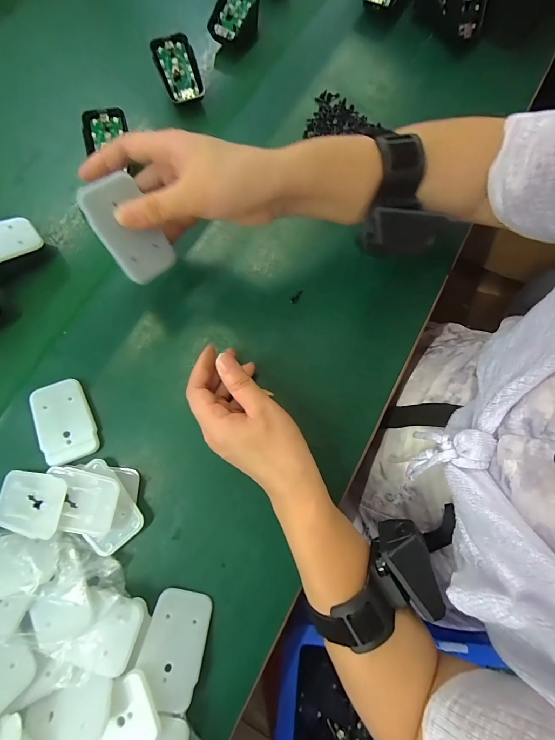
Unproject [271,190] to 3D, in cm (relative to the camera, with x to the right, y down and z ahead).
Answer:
(-0.4, -12.6, 23.1)

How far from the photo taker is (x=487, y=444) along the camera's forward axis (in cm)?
22.0

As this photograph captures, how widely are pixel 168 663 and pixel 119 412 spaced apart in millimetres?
196

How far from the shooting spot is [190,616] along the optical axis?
0.254 metres

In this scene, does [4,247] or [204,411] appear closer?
[204,411]

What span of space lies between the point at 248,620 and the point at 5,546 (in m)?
0.196

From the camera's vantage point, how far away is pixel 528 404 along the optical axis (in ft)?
0.680

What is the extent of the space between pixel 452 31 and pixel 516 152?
0.306 m

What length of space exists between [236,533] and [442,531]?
0.178 m

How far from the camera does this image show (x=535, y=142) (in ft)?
0.759

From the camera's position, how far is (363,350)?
1.238 feet

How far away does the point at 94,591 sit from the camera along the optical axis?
0.809 feet

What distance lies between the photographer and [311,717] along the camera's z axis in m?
0.404

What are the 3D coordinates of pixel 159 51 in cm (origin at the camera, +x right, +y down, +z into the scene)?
(-13.0, -35.1, 36.2)

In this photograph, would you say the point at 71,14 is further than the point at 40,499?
Yes

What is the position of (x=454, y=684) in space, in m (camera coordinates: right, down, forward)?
(0.114, 0.203, 0.212)

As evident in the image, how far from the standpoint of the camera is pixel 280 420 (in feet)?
0.786

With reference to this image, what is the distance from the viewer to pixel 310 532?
0.739 feet

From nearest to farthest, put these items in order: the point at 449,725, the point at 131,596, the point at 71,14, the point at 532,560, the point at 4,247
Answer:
the point at 532,560 → the point at 449,725 → the point at 131,596 → the point at 4,247 → the point at 71,14

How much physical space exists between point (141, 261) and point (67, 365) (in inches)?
5.08

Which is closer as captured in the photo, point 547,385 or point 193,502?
point 547,385

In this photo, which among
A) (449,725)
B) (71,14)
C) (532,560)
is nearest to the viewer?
(532,560)
